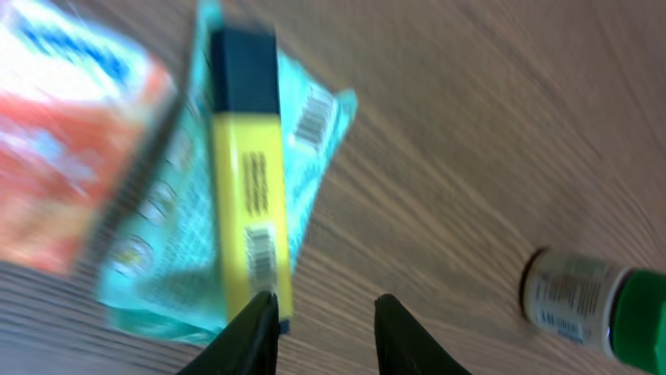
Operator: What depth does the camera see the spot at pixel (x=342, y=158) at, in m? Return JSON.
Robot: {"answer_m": 0.181}
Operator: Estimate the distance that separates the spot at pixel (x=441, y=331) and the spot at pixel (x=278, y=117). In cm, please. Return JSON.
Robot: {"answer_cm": 18.8}
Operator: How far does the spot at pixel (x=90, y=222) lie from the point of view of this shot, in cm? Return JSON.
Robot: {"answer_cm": 10.6}
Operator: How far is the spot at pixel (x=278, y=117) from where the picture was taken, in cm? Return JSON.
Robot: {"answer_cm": 12.6}
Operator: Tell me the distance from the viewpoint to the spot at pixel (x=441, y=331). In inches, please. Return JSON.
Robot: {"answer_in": 9.0}
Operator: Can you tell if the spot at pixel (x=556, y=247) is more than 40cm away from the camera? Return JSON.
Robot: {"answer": false}
